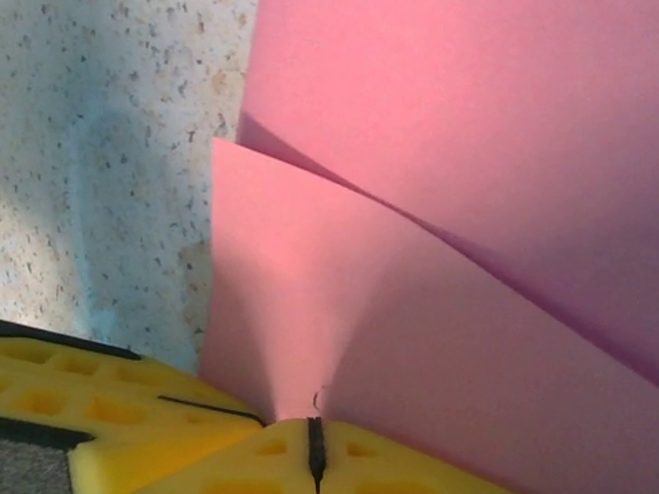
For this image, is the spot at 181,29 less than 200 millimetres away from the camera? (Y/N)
Y
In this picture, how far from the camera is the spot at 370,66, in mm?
Maybe 77 millimetres.
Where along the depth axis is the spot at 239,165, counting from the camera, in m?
0.099 metres, roughly.
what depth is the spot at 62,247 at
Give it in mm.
167 millimetres.
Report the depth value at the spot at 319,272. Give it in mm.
88 millimetres from the camera.
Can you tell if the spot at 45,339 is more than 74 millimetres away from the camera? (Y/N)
Y
